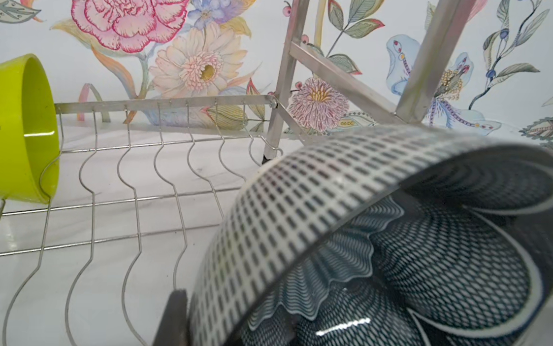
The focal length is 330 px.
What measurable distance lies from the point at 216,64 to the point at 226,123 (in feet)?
0.30

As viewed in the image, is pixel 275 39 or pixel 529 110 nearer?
pixel 275 39

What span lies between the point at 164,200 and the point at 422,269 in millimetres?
265

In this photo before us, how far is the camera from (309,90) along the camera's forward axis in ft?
1.71

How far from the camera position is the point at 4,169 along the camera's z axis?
18.7cm

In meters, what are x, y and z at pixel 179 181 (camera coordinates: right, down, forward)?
(-0.113, 0.009, 0.375)

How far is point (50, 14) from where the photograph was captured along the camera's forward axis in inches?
14.46

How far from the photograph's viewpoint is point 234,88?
0.49 meters

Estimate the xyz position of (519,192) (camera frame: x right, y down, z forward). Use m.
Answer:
(0.063, 0.004, 0.110)

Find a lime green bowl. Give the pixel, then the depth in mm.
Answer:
[5, 127], 179 mm

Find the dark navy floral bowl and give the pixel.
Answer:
(395, 271)

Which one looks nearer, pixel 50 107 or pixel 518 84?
pixel 50 107

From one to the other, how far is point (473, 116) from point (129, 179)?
0.54 metres

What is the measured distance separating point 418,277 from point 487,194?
0.136 feet

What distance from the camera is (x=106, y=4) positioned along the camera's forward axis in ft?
1.24

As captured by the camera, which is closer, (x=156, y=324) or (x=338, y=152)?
(x=338, y=152)

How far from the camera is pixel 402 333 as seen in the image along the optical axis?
14.7 centimetres

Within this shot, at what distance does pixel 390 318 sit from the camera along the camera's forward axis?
0.488 ft

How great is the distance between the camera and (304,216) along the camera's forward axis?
0.07 metres
